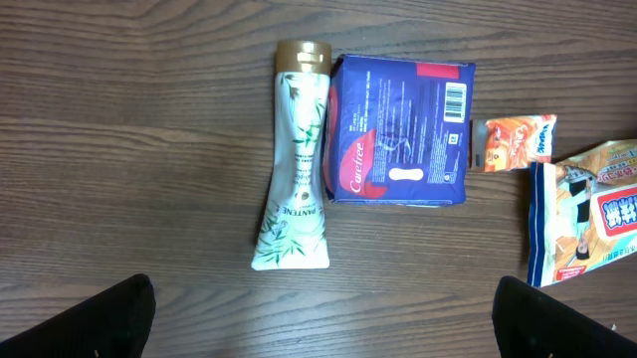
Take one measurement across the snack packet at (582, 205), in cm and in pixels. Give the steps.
Physical span: about 12.7 cm
Edges: (582, 154), (582, 273)
Span in the image = 273 - 154 = 119 px
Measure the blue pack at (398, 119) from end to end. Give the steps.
Physical span: about 12.0 cm
Edges: (392, 203), (403, 59)
Span in the image = sqrt((403 - 392)^2 + (203 - 59)^2) = 144 px
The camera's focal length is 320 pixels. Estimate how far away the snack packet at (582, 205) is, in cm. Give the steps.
Depth = focal length * physical span / span in the image = 320 * 12.7 / 119 = 34.2 cm
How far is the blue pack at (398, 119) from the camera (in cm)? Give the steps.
Depth = focal length * physical span / span in the image = 320 * 12.0 / 144 = 26.7 cm
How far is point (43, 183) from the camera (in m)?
0.301
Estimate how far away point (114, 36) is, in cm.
28.8
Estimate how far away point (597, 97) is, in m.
0.339
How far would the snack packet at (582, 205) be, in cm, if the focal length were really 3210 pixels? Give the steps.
Depth = focal length * physical span / span in the image = 3210 * 12.7 / 119 = 342.6 cm
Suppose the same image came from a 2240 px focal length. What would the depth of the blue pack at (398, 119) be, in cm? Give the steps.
Depth = focal length * physical span / span in the image = 2240 * 12.0 / 144 = 186.7 cm
